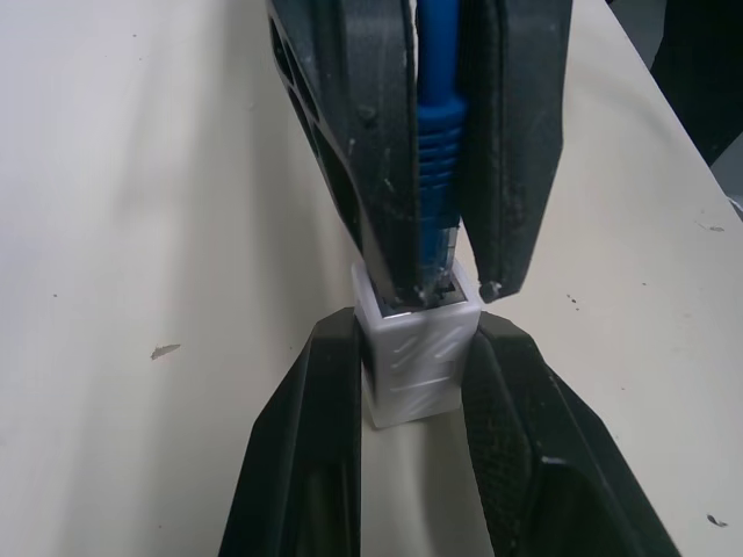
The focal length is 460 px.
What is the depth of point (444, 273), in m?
0.080
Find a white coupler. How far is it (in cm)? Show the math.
Position in the image: (417, 354)
Endpoints: (366, 345), (470, 338)
Size in the image = √((470 − 366)² + (345 − 338)²) = 104 px
True size ≈ 1.9 cm
Depth = focal length × true size ÷ size in the image = 460 × 1.9 ÷ 104 = 8.4 cm
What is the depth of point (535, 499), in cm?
6.1
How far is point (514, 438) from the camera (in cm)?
6.3
